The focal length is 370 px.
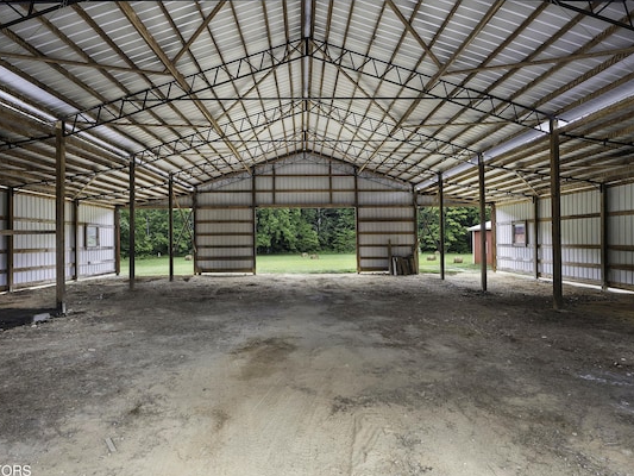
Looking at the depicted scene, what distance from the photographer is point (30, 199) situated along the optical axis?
16498 mm

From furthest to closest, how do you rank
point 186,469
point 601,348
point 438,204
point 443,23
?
point 438,204 > point 443,23 > point 601,348 > point 186,469

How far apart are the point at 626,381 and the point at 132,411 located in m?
6.44

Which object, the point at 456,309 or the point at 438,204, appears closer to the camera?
the point at 456,309

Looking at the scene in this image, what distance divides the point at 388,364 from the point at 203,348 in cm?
331

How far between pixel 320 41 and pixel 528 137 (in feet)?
24.5

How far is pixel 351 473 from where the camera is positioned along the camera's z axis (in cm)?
308

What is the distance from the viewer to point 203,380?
5.10 meters

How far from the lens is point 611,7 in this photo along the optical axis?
653 cm

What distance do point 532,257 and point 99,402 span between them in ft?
68.9

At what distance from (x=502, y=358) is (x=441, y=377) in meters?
1.55

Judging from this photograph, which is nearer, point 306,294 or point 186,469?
point 186,469

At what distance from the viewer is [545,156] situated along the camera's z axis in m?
13.5

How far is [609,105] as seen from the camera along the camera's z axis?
9.31 metres

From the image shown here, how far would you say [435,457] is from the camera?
3.30 m

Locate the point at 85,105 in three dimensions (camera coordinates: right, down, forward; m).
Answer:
(-6.44, -3.68, 10.04)

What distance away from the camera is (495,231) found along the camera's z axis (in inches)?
930

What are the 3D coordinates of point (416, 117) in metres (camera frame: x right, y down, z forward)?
(3.59, -4.35, 13.43)

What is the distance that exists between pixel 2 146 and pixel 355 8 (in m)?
10.8

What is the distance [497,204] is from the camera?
23078 millimetres

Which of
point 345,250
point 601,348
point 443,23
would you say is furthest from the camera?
point 345,250

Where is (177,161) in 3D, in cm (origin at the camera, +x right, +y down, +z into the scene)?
(-671, -369, 1754)
